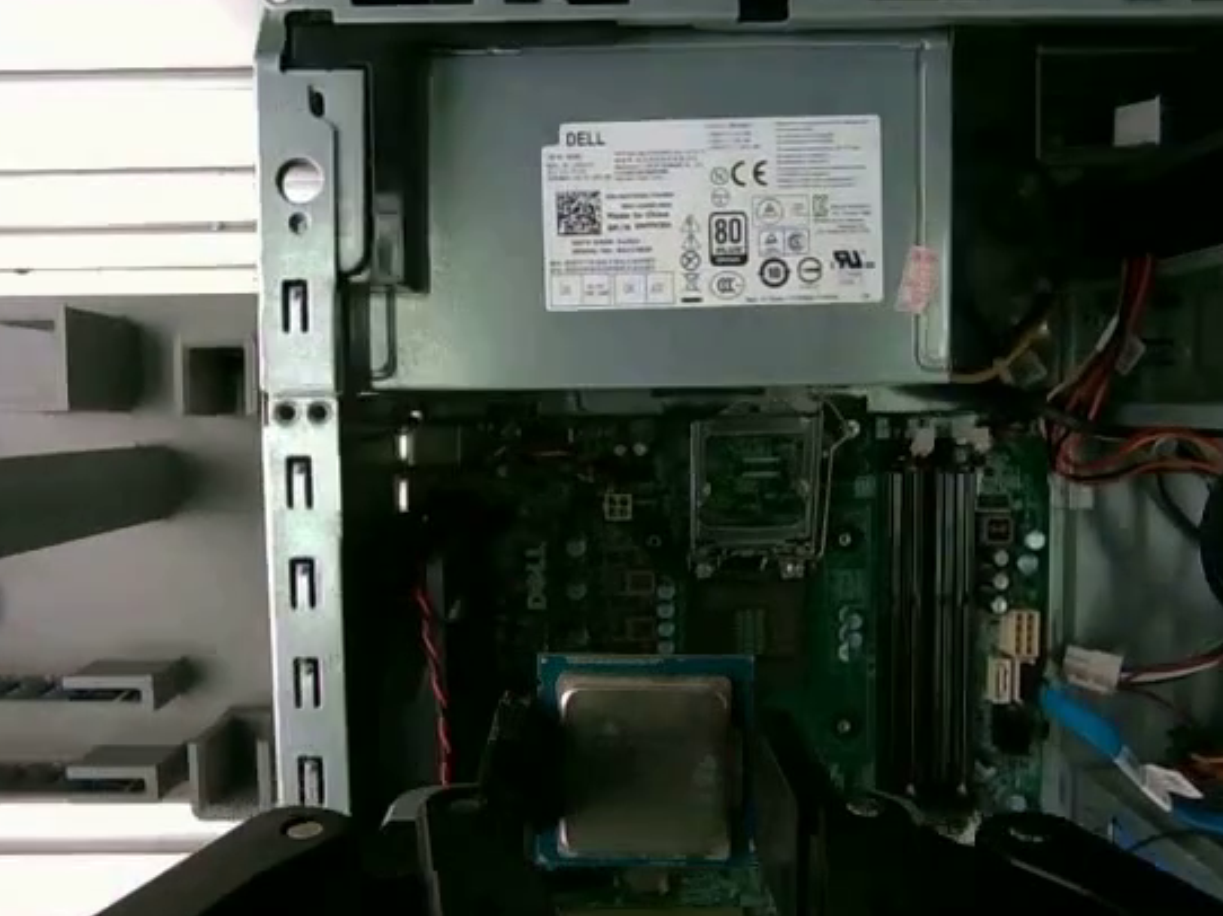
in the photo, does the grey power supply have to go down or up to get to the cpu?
Down.
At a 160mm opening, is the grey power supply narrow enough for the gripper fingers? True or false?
True.
